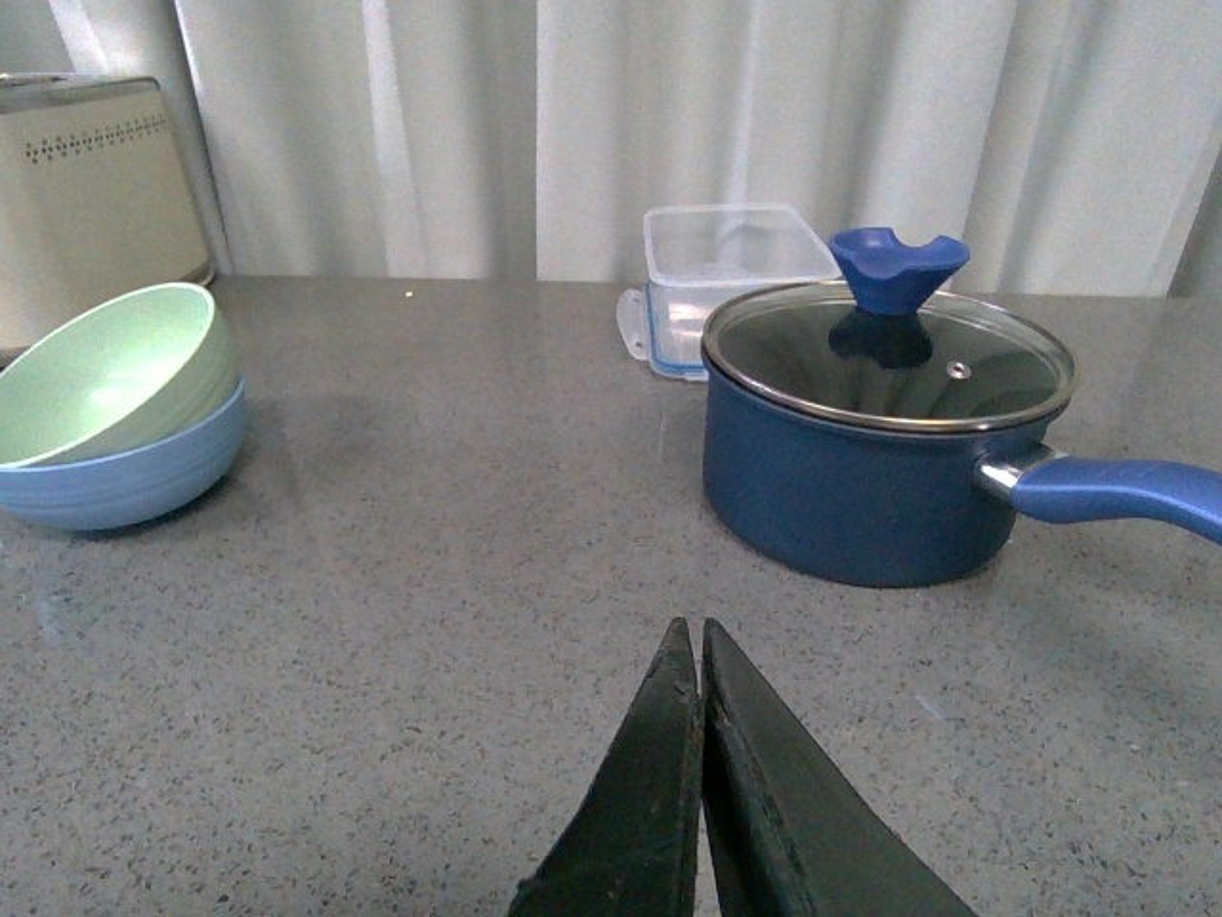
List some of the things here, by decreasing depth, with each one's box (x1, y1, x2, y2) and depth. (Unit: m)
clear plastic container: [617, 204, 840, 380], 0.706 m
white curtain: [0, 0, 1222, 296], 0.638 m
beige toaster: [0, 75, 214, 367], 0.558 m
light green bowl: [0, 283, 239, 468], 0.425 m
blue bowl: [0, 378, 246, 531], 0.353 m
blue pot with lid: [701, 227, 1222, 586], 0.289 m

